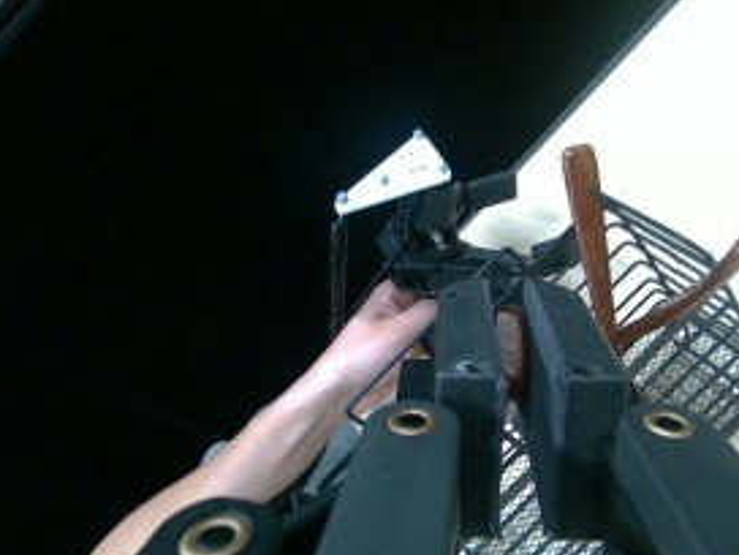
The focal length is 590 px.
What is the depth value of pixel [226, 170] in centimetres? A rough figure will do. Answer in a sentence.
The z-distance from the camera to pixel [226, 170] is 102 centimetres.
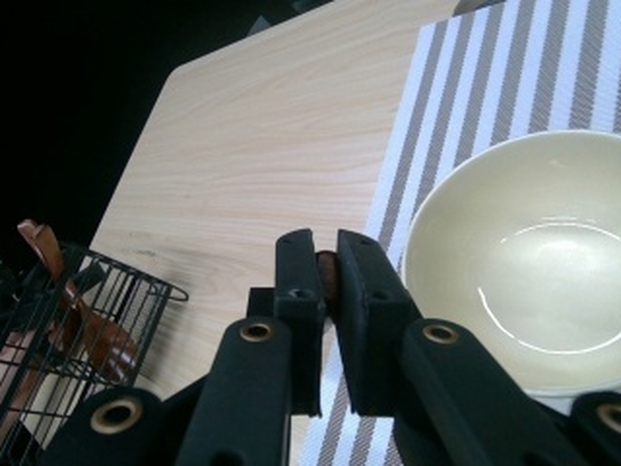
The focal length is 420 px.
What is the depth value of pixel [387, 166] in centimetres? A rough figure will do. Answer in a sentence.
The z-distance from the camera to pixel [387, 166] is 35 centimetres.
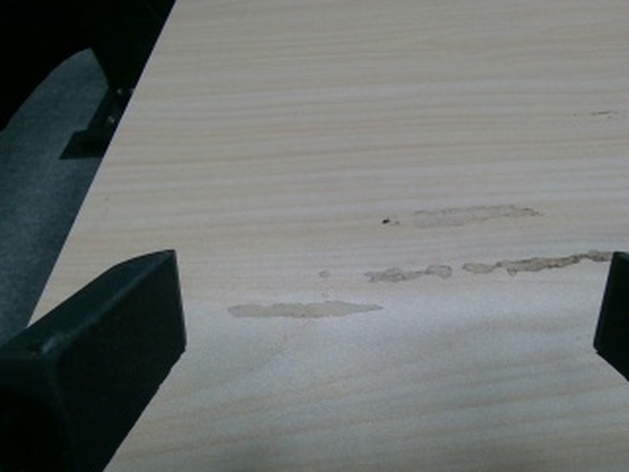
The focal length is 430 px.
What is the depth value of pixel [114, 303] in centimetres? A rough figure will do. Answer in a sentence.
The z-distance from the camera to pixel [114, 303] is 7 centimetres.
